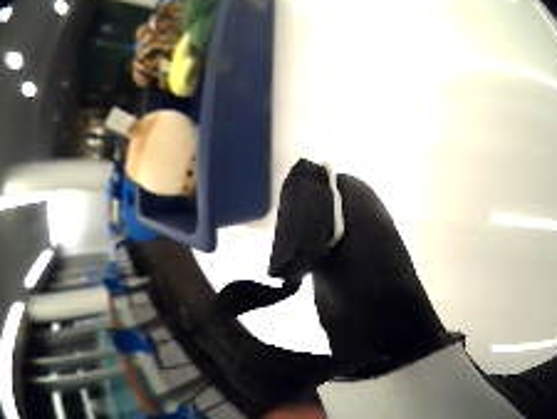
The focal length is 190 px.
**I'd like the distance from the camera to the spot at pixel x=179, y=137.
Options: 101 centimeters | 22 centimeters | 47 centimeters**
22 centimeters

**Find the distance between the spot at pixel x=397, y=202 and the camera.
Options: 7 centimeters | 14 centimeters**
14 centimeters

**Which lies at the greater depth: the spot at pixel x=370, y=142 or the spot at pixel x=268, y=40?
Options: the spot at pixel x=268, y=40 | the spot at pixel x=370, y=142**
the spot at pixel x=268, y=40

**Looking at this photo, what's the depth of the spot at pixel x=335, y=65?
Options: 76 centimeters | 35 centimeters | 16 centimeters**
16 centimeters

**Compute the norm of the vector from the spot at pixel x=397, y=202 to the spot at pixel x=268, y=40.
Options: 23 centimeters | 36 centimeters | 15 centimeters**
23 centimeters

